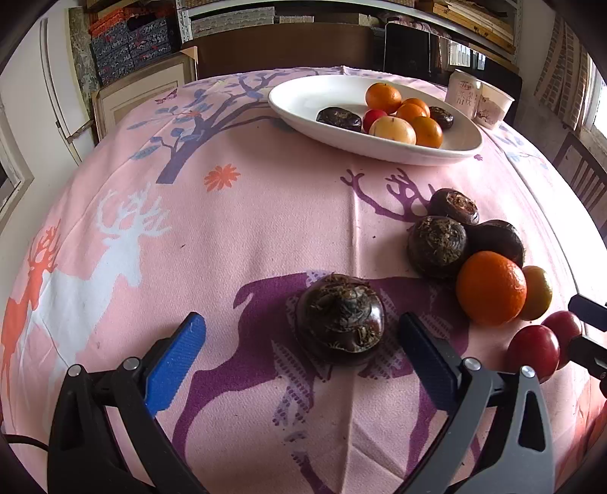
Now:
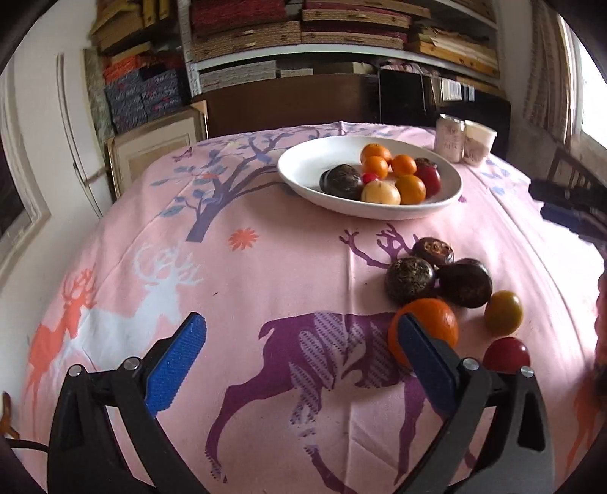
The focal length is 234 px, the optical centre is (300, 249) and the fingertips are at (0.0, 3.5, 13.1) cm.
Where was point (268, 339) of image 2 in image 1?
[245, 308]
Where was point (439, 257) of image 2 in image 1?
[464, 214]
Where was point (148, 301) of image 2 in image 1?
[106, 258]
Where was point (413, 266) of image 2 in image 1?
[446, 228]
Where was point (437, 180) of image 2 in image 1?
[453, 130]
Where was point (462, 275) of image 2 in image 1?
[495, 240]
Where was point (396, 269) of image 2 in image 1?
[424, 228]
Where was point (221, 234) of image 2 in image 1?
[197, 173]
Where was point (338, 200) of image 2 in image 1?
[342, 131]
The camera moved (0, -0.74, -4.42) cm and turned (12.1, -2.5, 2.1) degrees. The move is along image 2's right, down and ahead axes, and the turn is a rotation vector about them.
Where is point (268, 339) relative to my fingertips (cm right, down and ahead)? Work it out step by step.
Same point in image 1: (245, 308)
Lens distortion: too large to triangulate
Depth by eye ≈ 15.4 cm
Right of the camera ≈ -2.3 cm
Down from the camera ≈ 6.2 cm
Offset = (right, down, depth) - fingertips = (-2.3, 6.2, 15.4) - (0.0, 3.5, 13.1) = (-2.3, 2.7, 2.3) cm
Would closing now pinch that exact spot? no
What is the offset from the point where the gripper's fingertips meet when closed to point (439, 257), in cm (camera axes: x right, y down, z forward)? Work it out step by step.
Same point in image 1: (464, 214)
Lens distortion: too large to triangulate
Depth by eye ≈ 17.1 cm
Right of the camera ≈ 11.7 cm
Down from the camera ≈ 0.7 cm
Offset = (right, down, depth) - fingertips = (11.7, 0.7, 17.1) - (0.0, 3.5, 13.1) = (11.7, -2.8, 4.0) cm
Would closing now pinch that exact spot? no
